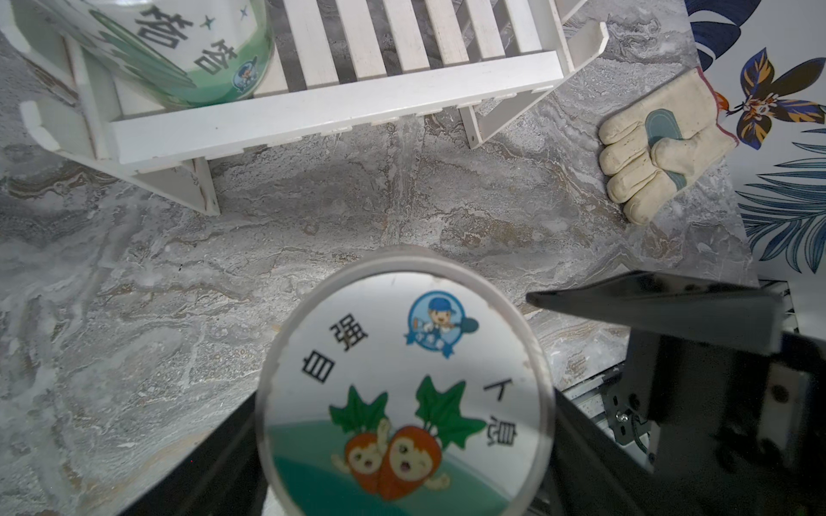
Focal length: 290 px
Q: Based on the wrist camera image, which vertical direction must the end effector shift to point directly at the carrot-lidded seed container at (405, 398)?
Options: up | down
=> up
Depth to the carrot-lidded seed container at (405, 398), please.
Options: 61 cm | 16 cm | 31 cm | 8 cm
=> 8 cm
